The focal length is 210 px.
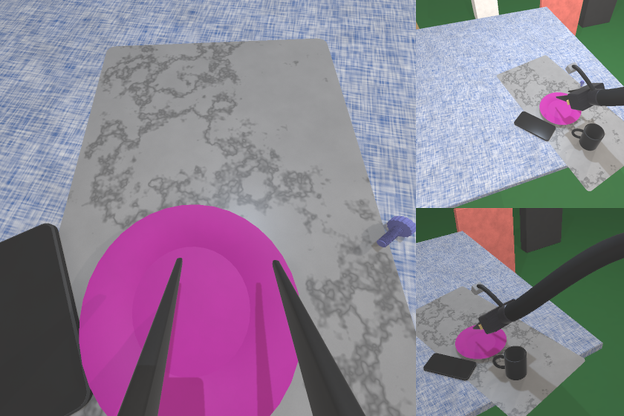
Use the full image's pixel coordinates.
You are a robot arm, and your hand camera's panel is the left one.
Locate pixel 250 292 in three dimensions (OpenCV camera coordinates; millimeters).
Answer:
(36, 72, 179)

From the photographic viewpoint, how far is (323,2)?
33.0 cm

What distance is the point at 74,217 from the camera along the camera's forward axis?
0.21m

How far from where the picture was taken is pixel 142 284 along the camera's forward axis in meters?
0.18

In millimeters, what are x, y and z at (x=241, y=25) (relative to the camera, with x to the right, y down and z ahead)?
(51, -275, 317)

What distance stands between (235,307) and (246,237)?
0.196ft

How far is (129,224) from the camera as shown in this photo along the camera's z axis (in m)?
0.21

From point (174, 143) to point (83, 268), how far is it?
159 millimetres

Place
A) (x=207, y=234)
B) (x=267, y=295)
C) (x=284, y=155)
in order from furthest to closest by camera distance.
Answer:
1. (x=284, y=155)
2. (x=207, y=234)
3. (x=267, y=295)

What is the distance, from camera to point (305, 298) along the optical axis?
180mm

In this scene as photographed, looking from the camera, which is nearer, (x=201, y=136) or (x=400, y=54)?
(x=201, y=136)

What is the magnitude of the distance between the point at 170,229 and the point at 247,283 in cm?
8.3

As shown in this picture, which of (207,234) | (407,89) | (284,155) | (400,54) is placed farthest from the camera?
(400,54)

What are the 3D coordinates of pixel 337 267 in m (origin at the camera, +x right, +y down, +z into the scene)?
(0.115, 0.053, 0.188)

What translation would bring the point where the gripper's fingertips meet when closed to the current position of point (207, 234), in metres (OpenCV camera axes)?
(-0.013, -0.012, 0.050)

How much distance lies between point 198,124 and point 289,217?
5.86 inches

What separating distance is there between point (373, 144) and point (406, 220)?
0.10 metres

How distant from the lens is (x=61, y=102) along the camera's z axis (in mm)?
274

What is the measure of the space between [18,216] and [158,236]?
0.15 metres

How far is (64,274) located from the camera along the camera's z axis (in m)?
0.19

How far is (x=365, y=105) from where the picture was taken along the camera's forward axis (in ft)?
0.83

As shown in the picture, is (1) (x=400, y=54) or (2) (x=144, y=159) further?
(1) (x=400, y=54)

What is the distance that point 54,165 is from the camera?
239 mm

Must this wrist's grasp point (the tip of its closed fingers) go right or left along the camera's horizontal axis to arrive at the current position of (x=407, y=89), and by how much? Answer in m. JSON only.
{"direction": "right", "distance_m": 0.234}

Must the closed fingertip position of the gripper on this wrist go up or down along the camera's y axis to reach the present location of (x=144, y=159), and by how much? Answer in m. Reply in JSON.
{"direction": "up", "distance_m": 0.091}

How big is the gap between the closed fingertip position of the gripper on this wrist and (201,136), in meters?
0.16

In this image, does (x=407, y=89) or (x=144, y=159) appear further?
(x=407, y=89)
